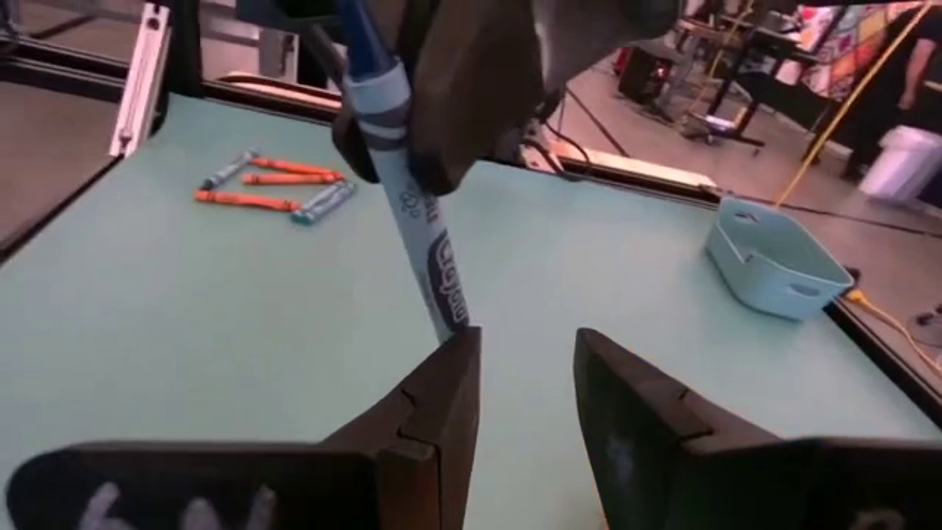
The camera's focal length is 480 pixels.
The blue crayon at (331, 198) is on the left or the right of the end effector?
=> left
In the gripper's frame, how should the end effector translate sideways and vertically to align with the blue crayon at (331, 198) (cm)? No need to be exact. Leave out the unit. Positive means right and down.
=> [-15, 4]
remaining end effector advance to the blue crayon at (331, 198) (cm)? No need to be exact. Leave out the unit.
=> 35
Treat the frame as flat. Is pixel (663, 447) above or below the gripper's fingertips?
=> Below.
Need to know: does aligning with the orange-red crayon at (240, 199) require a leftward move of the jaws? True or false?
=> True.
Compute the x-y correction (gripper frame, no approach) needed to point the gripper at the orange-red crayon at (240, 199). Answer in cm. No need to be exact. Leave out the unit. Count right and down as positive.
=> [-22, 4]
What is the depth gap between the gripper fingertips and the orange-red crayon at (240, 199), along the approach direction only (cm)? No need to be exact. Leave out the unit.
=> 31
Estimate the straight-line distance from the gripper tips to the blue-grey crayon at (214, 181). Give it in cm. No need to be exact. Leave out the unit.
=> 41
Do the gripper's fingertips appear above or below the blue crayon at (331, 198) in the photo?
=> Below.
